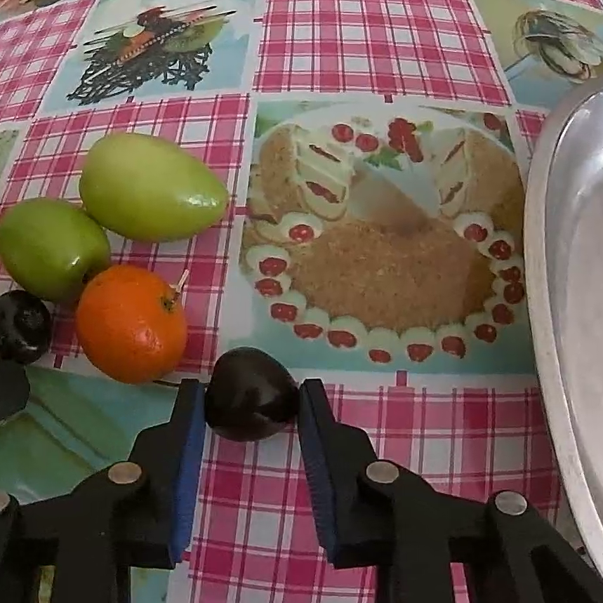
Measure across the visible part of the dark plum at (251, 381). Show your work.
Actual size: about 2.7 cm
Opposite edges: (251, 347), (251, 441)
Apparent size = 441 - 347 = 94 px
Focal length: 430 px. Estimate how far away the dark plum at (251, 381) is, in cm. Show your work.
Depth = focal length * actual size / apparent size = 430 * 2.7 / 94 = 12.4 cm
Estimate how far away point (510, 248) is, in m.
0.138
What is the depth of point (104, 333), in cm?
11.9
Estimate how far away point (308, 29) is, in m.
0.196
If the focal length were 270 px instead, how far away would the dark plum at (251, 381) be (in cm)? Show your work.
Depth = focal length * actual size / apparent size = 270 * 2.7 / 94 = 7.8 cm
